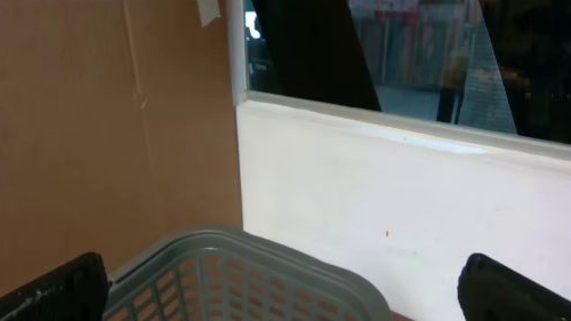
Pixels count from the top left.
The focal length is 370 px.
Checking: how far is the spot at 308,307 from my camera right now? about 458 mm
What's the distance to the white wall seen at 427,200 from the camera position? about 621 mm
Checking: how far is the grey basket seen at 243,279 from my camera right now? about 500 mm
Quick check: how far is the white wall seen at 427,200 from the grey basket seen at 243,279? about 328 mm
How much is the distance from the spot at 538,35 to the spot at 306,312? about 479 mm
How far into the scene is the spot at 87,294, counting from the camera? about 92 mm
